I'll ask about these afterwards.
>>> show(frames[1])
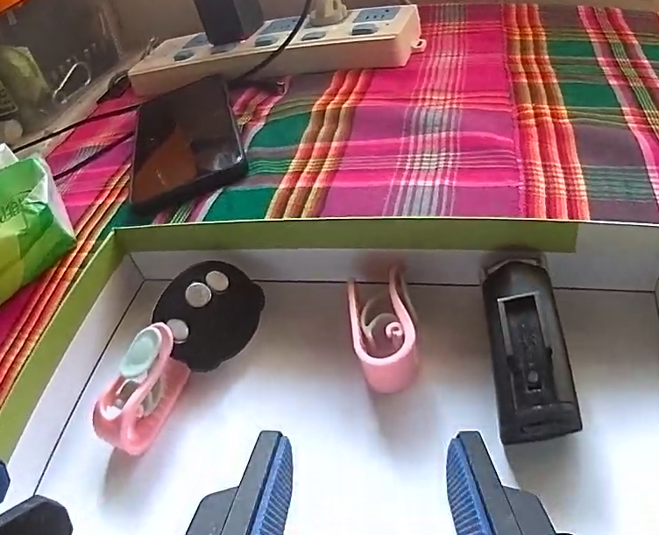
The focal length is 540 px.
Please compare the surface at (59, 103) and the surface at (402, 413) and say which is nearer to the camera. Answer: surface at (402, 413)
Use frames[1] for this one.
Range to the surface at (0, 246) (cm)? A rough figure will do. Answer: 27
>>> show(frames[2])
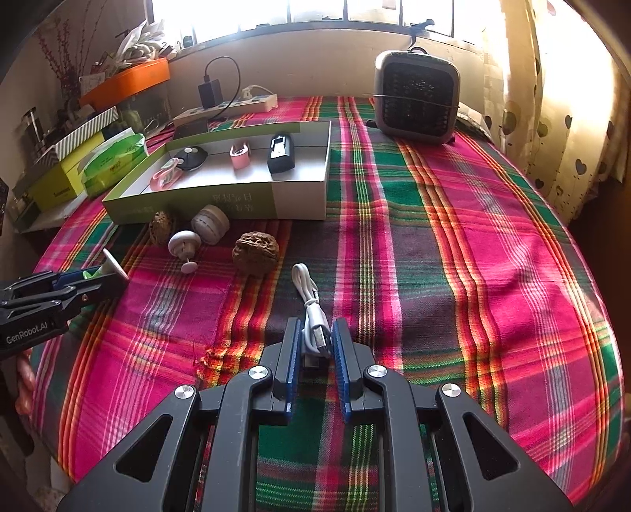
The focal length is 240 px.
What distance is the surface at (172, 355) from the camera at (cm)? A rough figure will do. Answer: 12
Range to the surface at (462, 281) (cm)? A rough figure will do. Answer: 14
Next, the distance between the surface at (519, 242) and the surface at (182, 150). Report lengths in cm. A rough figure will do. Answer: 40
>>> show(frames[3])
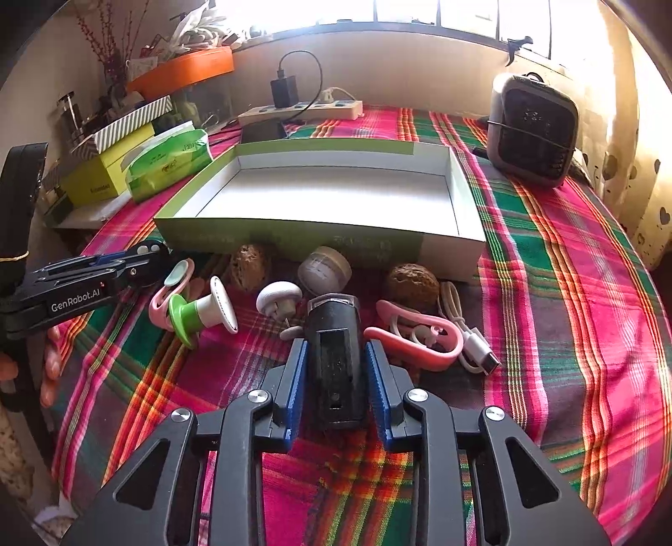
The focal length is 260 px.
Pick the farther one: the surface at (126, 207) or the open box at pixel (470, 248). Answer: surface at (126, 207)
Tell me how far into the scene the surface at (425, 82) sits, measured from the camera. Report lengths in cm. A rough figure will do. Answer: 43
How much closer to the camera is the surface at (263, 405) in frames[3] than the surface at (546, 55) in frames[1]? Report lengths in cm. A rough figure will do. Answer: 28
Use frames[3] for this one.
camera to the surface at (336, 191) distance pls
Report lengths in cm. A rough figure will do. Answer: 23
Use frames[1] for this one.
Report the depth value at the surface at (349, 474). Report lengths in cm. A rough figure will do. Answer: 17
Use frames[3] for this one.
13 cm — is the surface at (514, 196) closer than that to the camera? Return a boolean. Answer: False
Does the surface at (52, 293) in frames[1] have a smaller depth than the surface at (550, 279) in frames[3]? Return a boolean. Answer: False
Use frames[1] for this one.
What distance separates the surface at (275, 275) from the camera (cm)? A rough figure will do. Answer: 23
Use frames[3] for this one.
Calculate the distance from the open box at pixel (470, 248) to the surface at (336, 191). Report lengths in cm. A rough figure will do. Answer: 14
